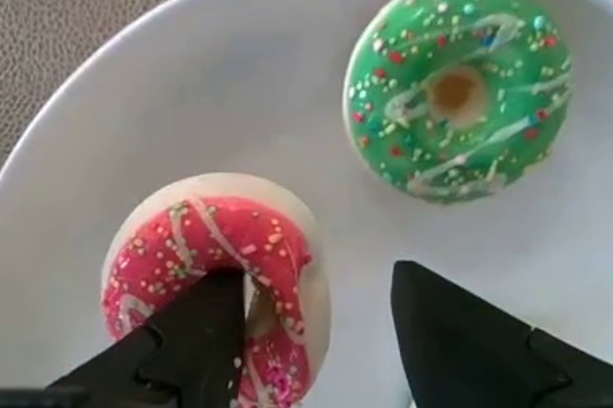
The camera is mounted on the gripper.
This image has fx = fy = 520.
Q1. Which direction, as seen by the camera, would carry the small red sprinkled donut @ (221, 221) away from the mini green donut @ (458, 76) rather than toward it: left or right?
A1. left

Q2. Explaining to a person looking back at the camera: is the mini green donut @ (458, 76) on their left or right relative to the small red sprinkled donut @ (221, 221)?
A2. left

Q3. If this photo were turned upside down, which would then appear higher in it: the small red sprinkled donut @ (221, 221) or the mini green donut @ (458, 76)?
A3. the small red sprinkled donut

